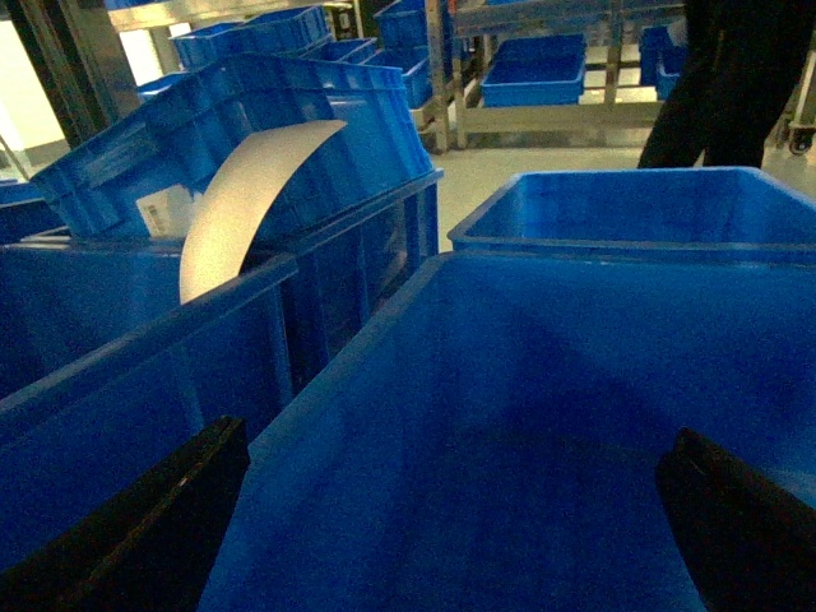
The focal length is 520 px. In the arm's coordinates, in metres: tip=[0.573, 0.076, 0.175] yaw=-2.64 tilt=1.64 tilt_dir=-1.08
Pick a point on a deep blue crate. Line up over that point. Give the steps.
Deep blue crate: at (463, 466)
Spot straight below the gripper: below the image
Offset right in the image ≈ -0.003 m
Offset up in the image ≈ 0.238 m
Image right, in the arm's axes = (cos(yaw), sin(yaw)) = (cos(-2.64), sin(-2.64)) = (-0.877, -0.481)
Image up, in the arm's axes = (-sin(yaw), cos(yaw)) = (0.481, -0.877)
Move = offset right × image right + offset up × image up = -0.003 × (-0.877, -0.481) + 0.238 × (0.481, -0.877) = (0.117, -0.207) m
Goal = tip + move = (0.573, 0.076) + (0.117, -0.207) = (0.690, -0.131) m
Distance to move = √(0.117² + (-0.207)²) = 0.238 m
Lined up already (within 0.02 m)? 0.238 ≥ 0.02, so no
